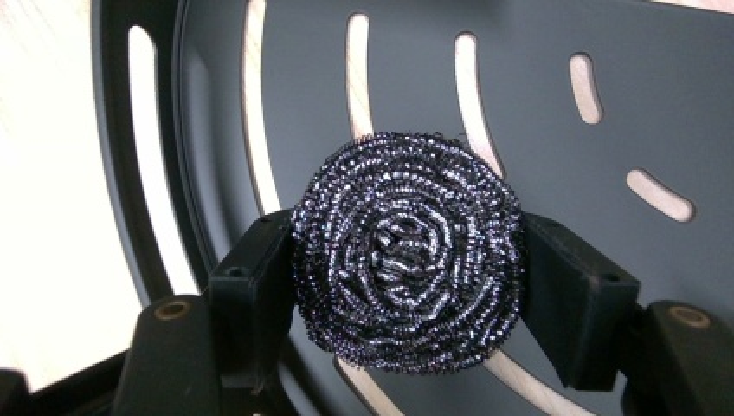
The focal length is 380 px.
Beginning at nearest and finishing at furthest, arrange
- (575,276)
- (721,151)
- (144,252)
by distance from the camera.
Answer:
(575,276), (144,252), (721,151)

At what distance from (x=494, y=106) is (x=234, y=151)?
9.9 cm

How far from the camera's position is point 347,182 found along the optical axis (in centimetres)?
7.5

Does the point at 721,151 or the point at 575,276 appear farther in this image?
the point at 721,151

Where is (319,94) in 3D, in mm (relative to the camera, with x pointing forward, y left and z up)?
(143, 18, 43)

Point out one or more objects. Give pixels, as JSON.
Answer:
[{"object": "coiled steel-wire scourer", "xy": [405, 252]}]

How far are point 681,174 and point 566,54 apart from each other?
2.30 inches

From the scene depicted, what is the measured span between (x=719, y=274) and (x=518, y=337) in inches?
2.85

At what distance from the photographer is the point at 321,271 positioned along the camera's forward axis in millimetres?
75

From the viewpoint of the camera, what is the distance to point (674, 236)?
13.2 cm

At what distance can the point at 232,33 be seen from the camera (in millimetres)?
146

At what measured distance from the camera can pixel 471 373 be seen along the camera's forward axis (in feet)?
0.443

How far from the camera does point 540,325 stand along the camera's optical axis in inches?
3.06

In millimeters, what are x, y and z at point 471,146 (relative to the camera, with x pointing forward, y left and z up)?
(138, -39, 22)

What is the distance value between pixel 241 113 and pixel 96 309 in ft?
0.316

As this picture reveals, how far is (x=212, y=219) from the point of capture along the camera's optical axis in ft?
0.467

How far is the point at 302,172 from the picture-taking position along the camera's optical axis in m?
0.142
